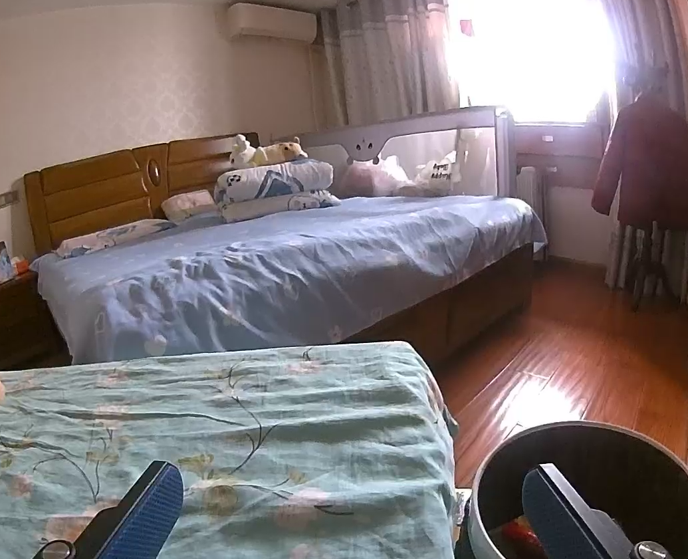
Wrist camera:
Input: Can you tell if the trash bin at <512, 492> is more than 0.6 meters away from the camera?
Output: no
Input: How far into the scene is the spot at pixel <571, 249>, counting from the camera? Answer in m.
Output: The depth is 2.36 meters.
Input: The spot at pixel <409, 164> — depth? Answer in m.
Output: It's 2.34 meters away.
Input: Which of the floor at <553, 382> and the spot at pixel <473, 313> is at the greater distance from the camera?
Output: The spot at pixel <473, 313> sits farther back.
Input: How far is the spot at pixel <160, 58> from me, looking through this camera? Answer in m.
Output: The spot at pixel <160, 58> sits about 2.48 meters away.
